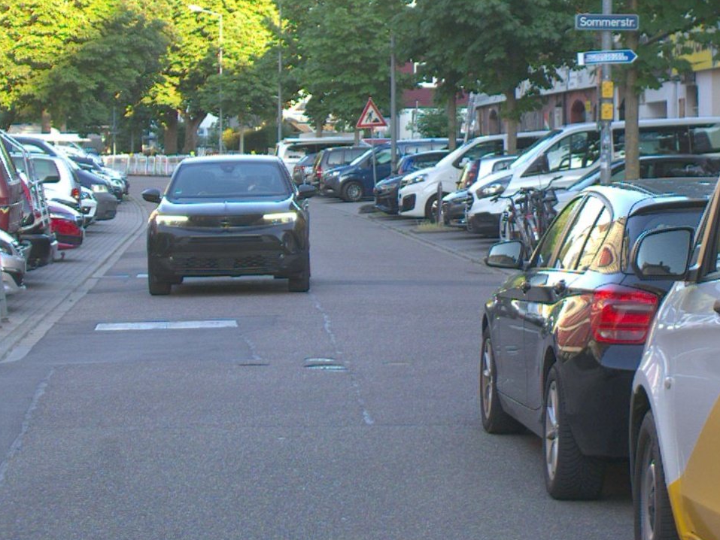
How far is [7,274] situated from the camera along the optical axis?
74.1 feet

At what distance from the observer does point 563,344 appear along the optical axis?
1098 cm

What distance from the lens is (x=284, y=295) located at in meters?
28.4

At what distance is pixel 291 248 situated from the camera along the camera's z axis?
2793cm

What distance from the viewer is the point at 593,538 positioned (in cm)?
1063

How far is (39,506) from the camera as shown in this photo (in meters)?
11.4

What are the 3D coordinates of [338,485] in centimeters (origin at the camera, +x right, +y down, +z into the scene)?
(-11, 101, 1224)

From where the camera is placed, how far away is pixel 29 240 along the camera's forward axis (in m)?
25.4

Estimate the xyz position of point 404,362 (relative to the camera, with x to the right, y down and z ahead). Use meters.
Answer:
(0.33, 0.68, 19.27)

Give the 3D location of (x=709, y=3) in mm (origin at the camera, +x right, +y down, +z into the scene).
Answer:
(4864, -3687, 35994)

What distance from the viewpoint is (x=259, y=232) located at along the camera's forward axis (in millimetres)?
27790

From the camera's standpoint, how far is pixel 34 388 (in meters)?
17.5
